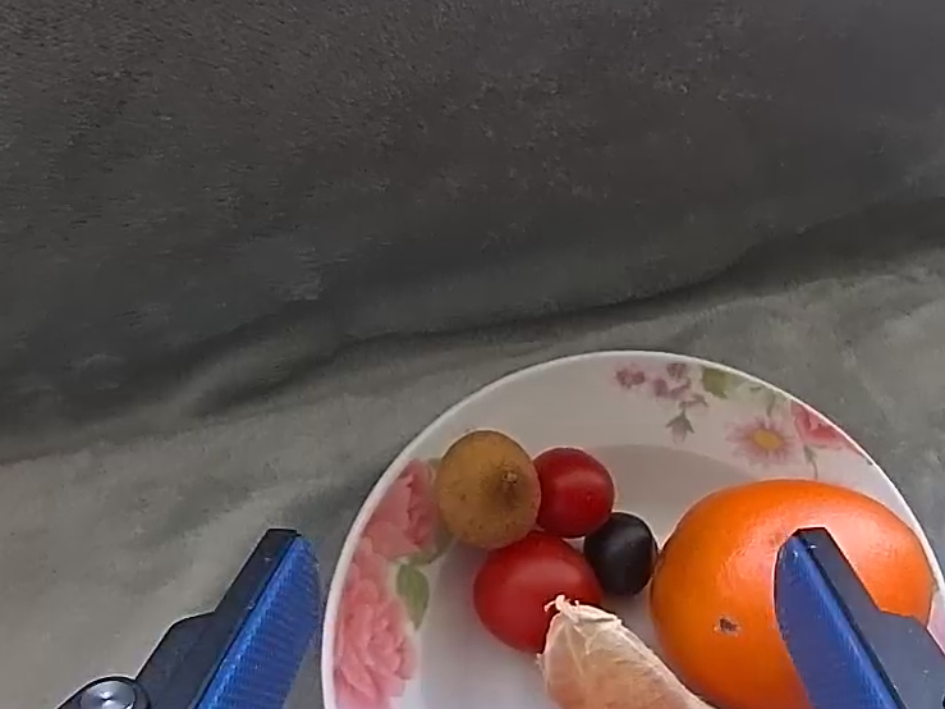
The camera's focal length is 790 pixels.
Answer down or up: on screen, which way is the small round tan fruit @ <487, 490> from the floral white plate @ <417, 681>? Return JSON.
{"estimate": "up"}
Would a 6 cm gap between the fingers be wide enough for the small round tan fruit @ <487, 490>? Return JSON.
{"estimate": true}
